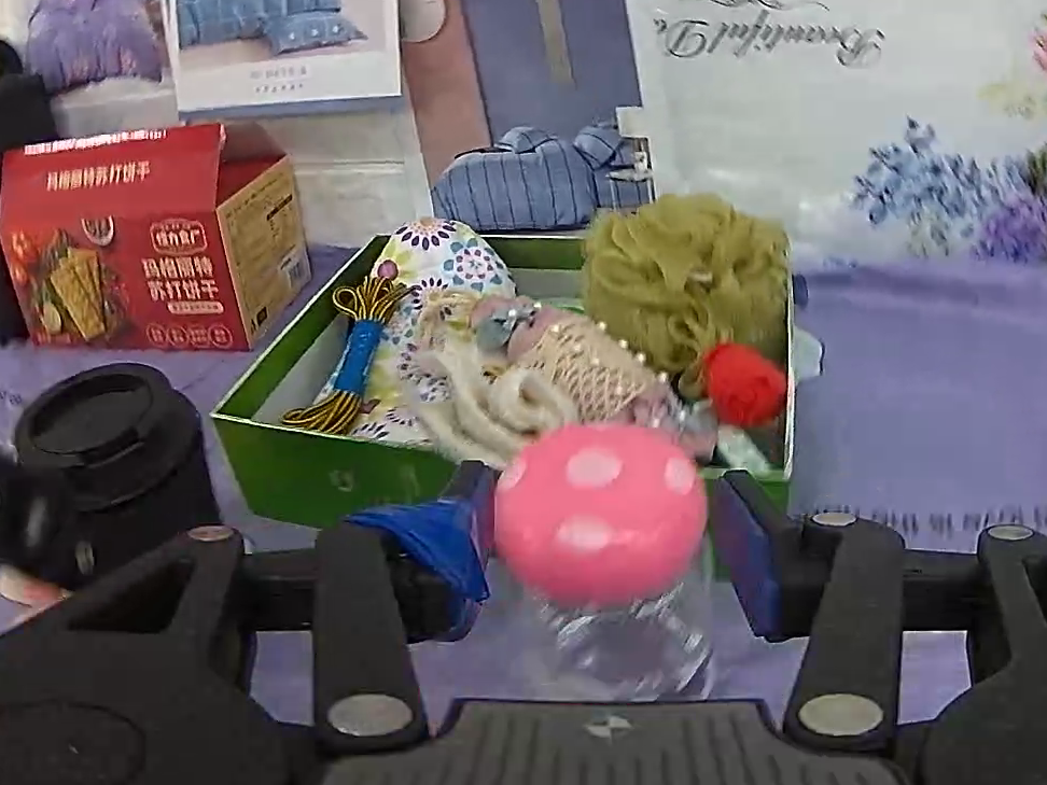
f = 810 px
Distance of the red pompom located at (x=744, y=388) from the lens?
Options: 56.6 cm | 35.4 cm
35.4 cm
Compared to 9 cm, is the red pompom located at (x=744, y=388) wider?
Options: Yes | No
No
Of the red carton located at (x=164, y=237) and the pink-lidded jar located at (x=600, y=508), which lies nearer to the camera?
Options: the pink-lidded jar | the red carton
the pink-lidded jar
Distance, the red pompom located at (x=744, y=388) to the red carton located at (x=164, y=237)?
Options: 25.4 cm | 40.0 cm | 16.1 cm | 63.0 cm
40.0 cm
